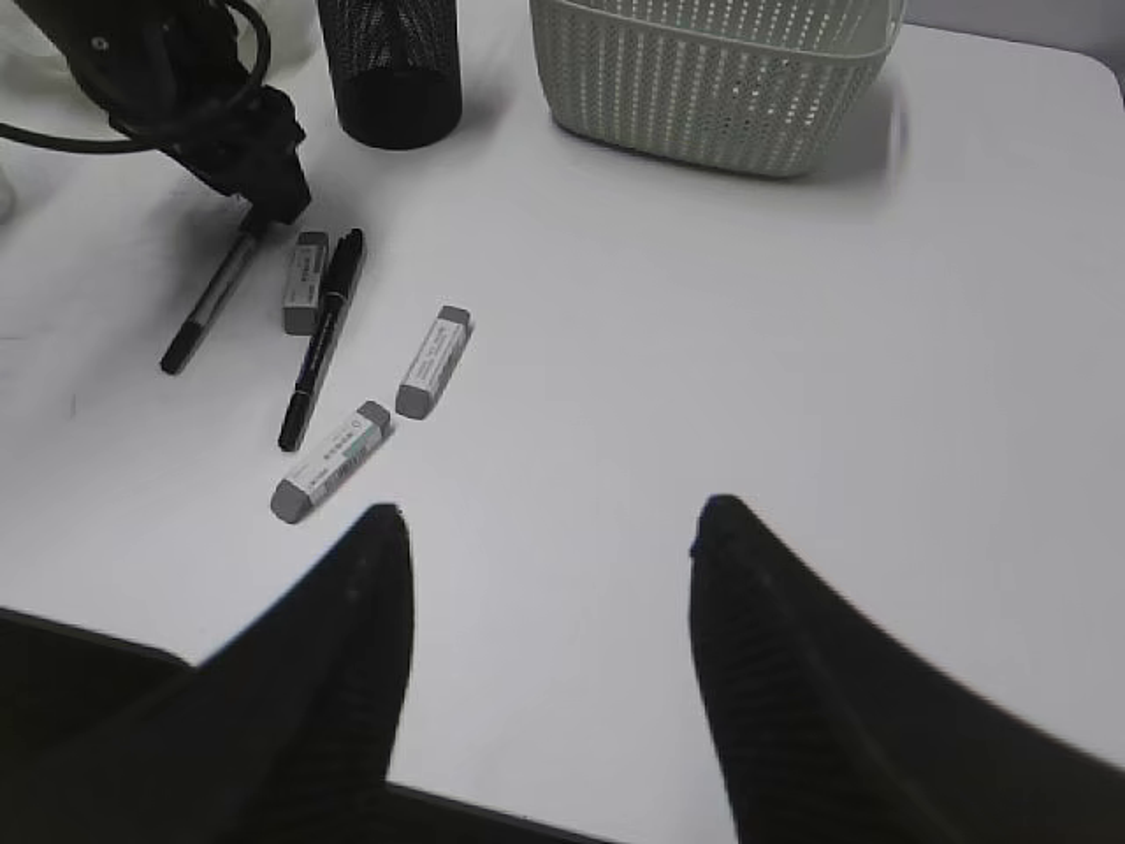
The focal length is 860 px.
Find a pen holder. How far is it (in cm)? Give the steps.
Pixel: (392, 48)
Edge pixels: (333, 76), (460, 69)
Apparent size = √((460 - 333)² + (76 - 69)²) = 127 px
True size ≈ 6.9 cm
Depth = focal length × true size / apparent size = 860 × 6.9 / 127 = 46.7 cm
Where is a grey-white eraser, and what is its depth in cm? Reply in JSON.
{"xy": [435, 361], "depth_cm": 39.7}
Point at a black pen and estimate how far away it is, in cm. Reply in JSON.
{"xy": [345, 264], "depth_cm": 43.2}
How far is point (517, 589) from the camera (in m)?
0.342
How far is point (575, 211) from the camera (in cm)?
47.7
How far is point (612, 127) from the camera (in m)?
0.495
